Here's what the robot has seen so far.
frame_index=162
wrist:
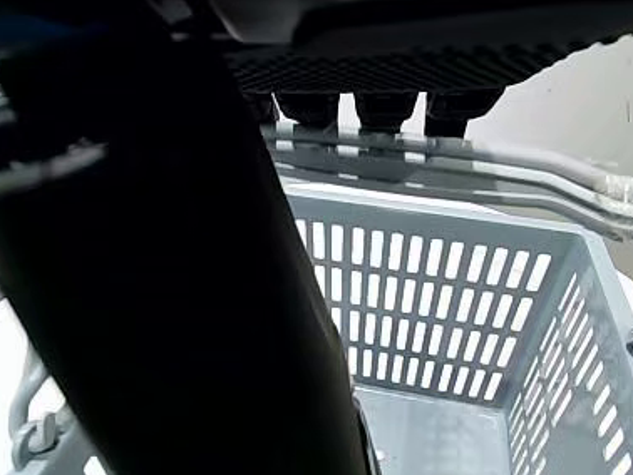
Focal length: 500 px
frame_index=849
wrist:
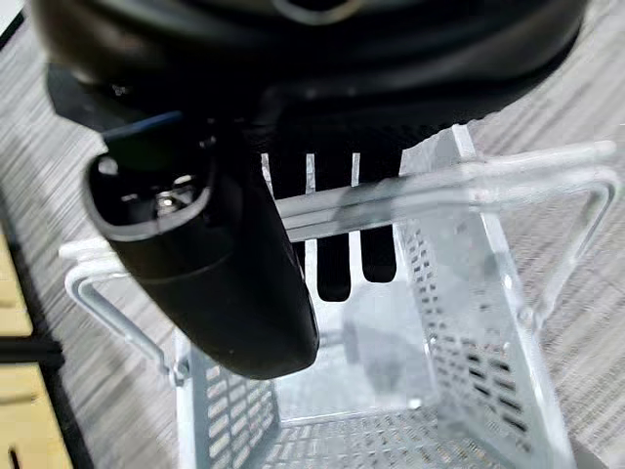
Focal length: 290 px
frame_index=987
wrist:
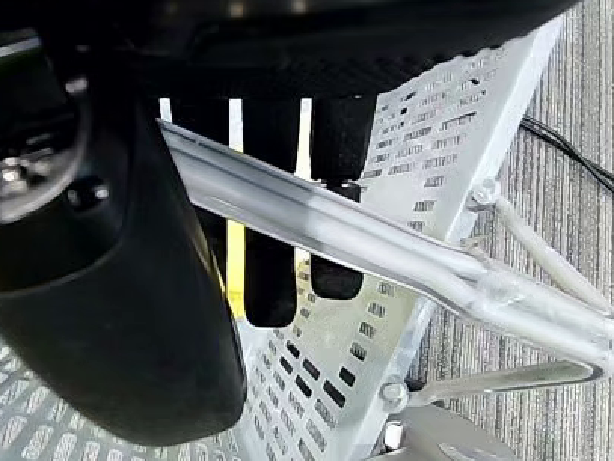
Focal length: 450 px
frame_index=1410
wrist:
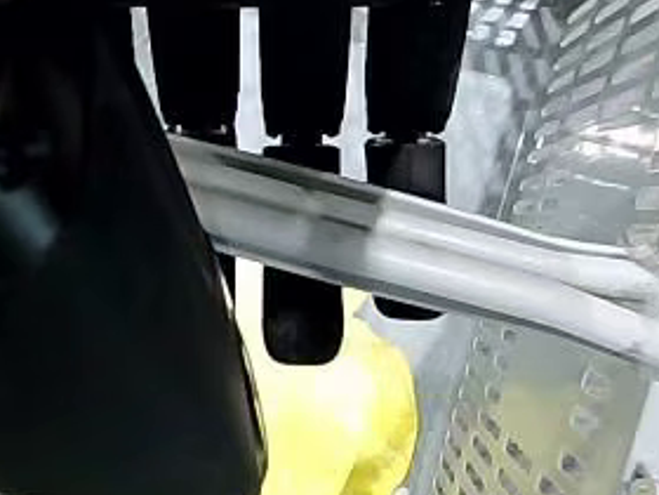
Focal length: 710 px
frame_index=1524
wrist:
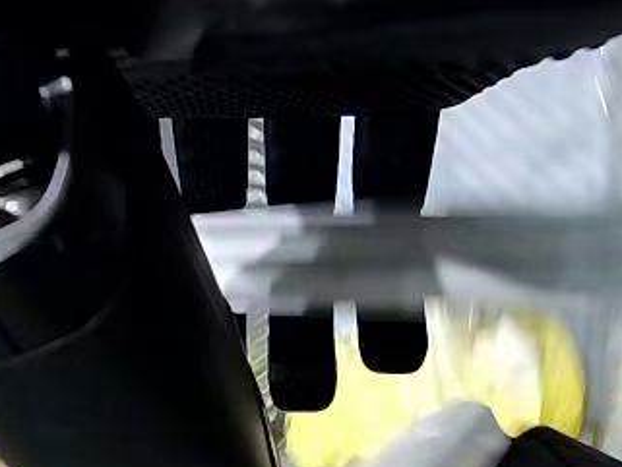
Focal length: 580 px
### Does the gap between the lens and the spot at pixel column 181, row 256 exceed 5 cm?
yes

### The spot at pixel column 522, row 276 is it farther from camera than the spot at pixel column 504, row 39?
yes

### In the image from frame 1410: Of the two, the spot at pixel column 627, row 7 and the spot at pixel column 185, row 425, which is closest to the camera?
spot at pixel column 185, row 425

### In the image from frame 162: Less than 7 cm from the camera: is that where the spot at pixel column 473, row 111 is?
no

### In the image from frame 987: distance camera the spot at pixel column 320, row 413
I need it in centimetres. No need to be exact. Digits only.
27

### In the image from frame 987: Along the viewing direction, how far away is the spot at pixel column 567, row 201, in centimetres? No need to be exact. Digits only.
64

